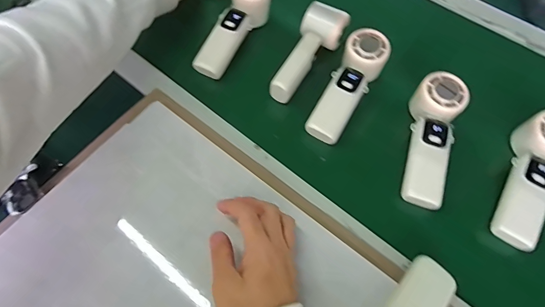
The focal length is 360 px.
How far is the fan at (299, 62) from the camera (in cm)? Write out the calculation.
Endpoints: (332, 6), (284, 103)
Actual span ≈ 15.1 cm
Span in the image = √((332 - 284)² + (103 - 6)²) = 108 px
Distance from the camera = focal length × actual span / span in the image = 360 × 15.1 / 108 = 50.3 cm
